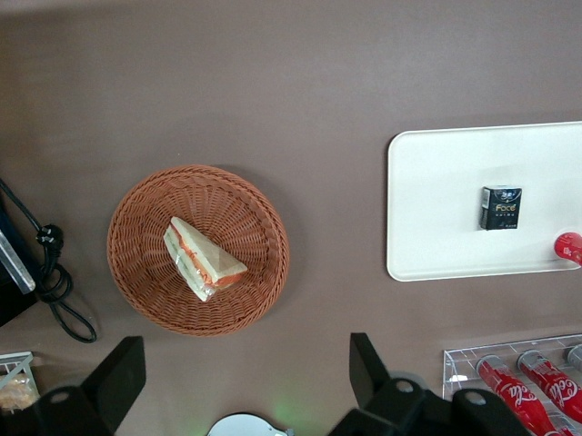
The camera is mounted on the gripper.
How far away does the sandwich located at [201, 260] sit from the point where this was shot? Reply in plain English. Approximately 20.4 inches.
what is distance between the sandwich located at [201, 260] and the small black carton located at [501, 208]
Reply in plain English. Somewhere around 19.4 inches.
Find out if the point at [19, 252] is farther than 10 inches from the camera yes
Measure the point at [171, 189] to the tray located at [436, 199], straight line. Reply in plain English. About 17.6 inches apart.
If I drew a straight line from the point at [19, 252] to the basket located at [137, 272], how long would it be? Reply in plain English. It comes to 7.7 inches.
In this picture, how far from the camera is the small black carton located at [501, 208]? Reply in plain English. Somewhere near 23.0 inches.
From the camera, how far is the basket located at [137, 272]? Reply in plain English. Somewhere near 23.6 inches.
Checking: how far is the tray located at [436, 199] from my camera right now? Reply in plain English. Maybe 23.9 inches.
